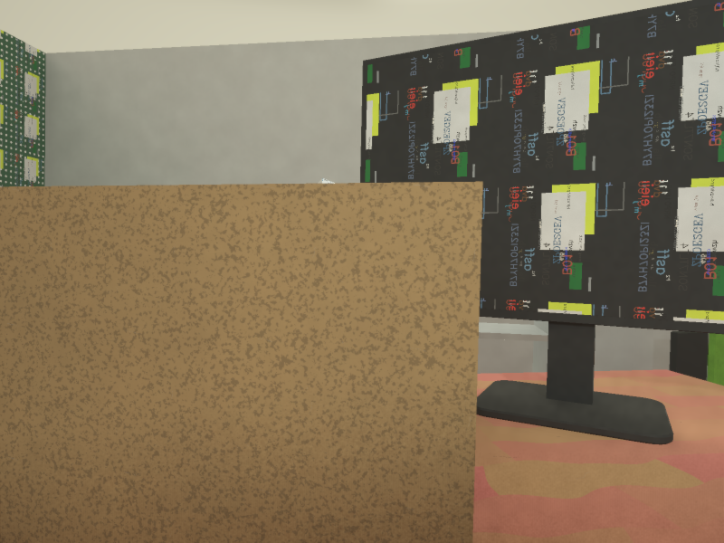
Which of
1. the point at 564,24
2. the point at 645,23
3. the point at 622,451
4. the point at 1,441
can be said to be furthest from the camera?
the point at 564,24

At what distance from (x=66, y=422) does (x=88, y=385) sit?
0.02 metres

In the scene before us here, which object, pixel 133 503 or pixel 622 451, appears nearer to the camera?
pixel 133 503

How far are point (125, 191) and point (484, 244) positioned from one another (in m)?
0.53

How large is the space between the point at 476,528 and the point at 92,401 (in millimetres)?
265

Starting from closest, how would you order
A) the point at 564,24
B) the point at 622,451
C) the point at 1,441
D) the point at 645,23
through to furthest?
the point at 1,441, the point at 622,451, the point at 645,23, the point at 564,24

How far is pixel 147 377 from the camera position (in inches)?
9.36

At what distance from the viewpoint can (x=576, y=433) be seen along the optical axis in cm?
55.2

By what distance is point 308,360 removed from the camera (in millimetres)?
221

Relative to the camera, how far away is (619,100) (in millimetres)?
605

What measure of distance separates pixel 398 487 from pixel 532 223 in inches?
20.10

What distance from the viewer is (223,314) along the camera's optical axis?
0.23m

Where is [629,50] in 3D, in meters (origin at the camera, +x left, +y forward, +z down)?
(-0.321, 0.600, -0.266)

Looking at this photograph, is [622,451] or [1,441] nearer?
[1,441]

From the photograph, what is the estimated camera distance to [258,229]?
0.736ft

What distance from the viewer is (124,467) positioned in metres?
0.24

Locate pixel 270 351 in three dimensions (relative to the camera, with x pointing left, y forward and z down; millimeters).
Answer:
(41, 224, 36)

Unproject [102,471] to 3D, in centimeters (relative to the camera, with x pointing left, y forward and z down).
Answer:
(12.7, 24.4, 9.8)

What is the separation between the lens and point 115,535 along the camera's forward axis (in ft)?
0.80

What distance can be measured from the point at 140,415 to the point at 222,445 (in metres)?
0.04

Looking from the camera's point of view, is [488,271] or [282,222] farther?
[488,271]

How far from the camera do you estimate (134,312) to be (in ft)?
0.78

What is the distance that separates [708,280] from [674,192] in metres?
0.11
